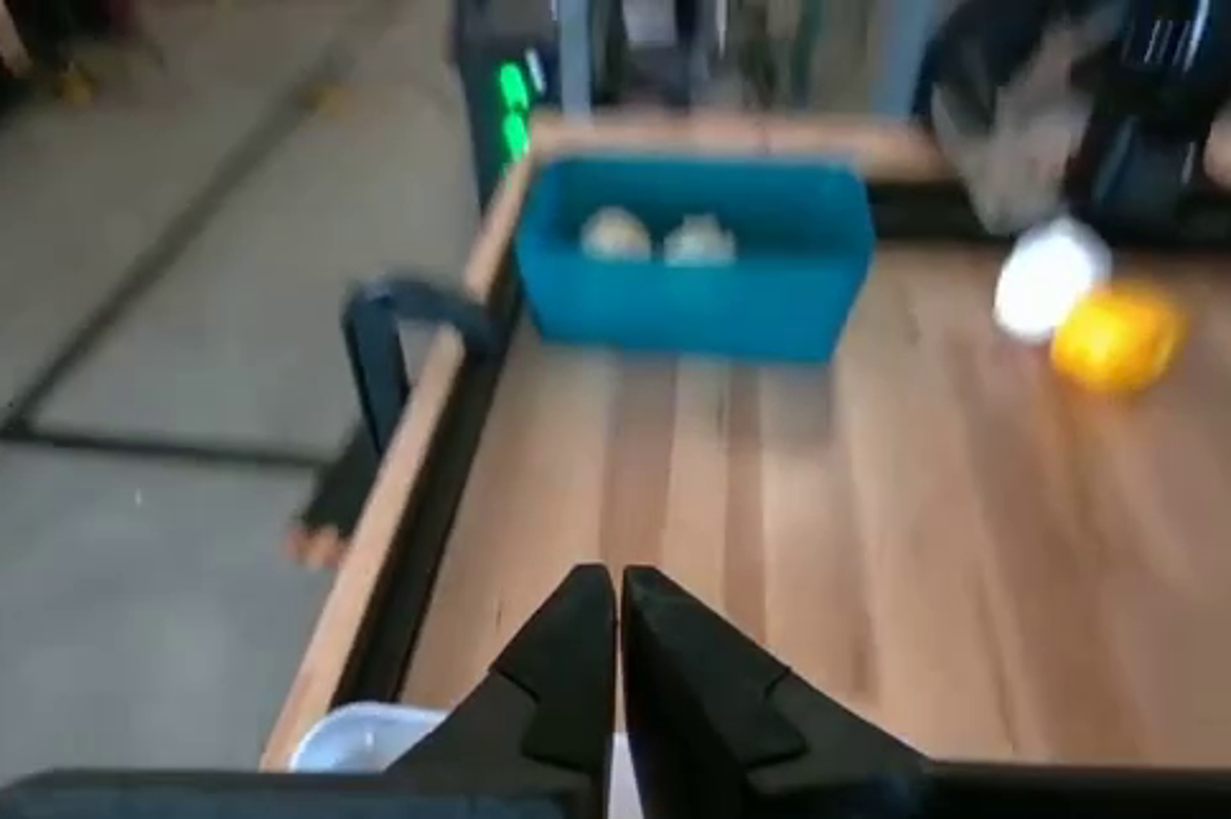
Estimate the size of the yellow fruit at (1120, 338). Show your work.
Physical span ≈ 5.3 cm
Edges: (1075, 309), (1166, 369)
Span in pixels = √((1166 - 1075)² + (369 - 309)²) = 109 px
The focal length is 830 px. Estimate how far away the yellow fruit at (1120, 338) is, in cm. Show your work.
Distance from the camera = focal length × physical span / span in pixels = 830 × 5.3 / 109 = 40.4 cm
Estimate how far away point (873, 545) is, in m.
0.359
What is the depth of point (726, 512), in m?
0.376
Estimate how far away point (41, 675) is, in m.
1.299
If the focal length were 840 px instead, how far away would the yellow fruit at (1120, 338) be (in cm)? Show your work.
Distance from the camera = focal length × physical span / span in pixels = 840 × 5.3 / 109 = 40.8 cm
